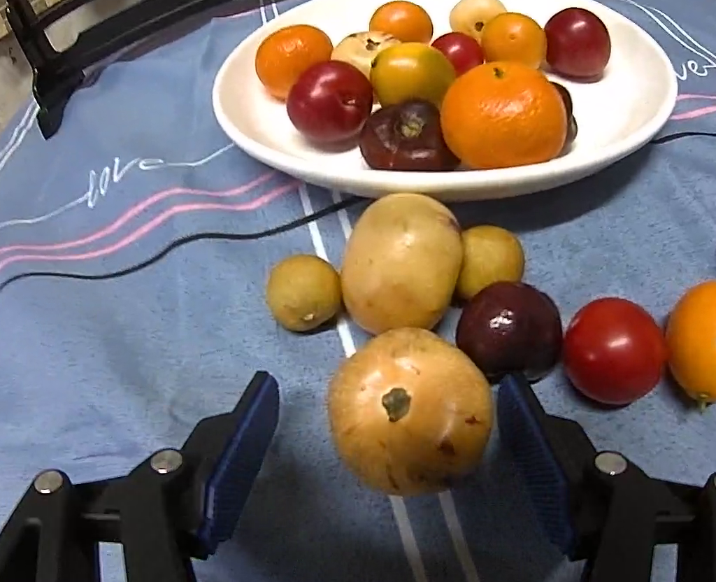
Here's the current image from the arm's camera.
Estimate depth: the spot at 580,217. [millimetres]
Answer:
about 154 mm
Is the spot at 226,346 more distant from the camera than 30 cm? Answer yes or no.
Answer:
no
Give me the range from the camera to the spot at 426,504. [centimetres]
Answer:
about 10.9 cm
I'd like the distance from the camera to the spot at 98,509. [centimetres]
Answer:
about 6.6 cm
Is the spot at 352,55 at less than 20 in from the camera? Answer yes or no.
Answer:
yes
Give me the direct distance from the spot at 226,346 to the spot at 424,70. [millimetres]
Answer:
about 140 mm
